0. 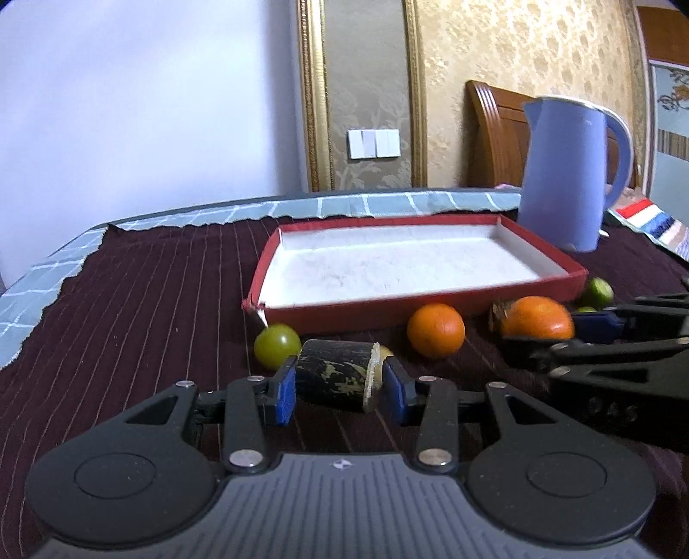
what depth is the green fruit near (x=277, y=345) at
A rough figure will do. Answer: Close to 213 millimeters.
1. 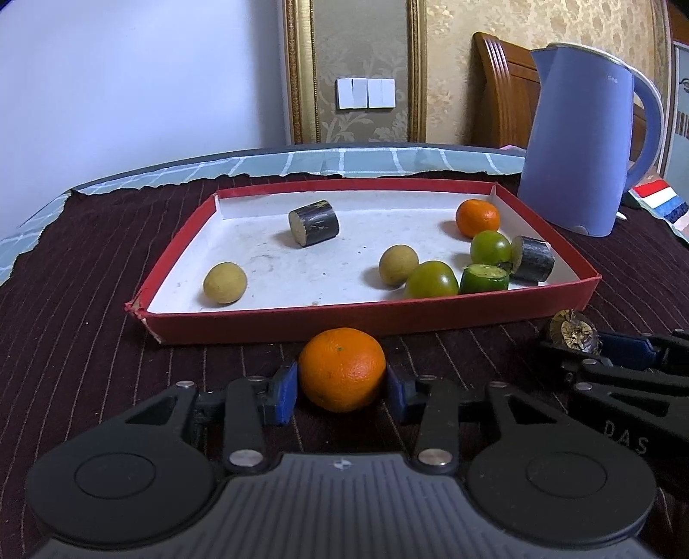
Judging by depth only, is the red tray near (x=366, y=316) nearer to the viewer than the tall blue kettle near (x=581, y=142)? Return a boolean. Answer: true
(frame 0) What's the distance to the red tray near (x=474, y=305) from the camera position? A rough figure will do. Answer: The camera is 252 millimeters from the red tray near (x=474, y=305).
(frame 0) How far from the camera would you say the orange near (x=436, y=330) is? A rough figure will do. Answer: Maybe 216 millimeters.
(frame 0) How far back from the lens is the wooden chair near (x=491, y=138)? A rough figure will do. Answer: The wooden chair near (x=491, y=138) sits about 981 millimeters away.
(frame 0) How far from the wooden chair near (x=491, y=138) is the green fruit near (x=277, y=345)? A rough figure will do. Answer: Roughly 1117 millimeters.
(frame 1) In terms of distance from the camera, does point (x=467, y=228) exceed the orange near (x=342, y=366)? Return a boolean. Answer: true
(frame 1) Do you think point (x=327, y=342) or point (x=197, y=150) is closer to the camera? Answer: Point (x=327, y=342).
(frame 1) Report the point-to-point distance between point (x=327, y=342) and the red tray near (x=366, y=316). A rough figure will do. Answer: 38 millimeters
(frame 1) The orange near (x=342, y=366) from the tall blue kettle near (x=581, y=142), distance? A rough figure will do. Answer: Straight line: 356 millimeters.
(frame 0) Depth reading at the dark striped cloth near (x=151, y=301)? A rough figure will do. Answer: I'd estimate 319 millimeters.
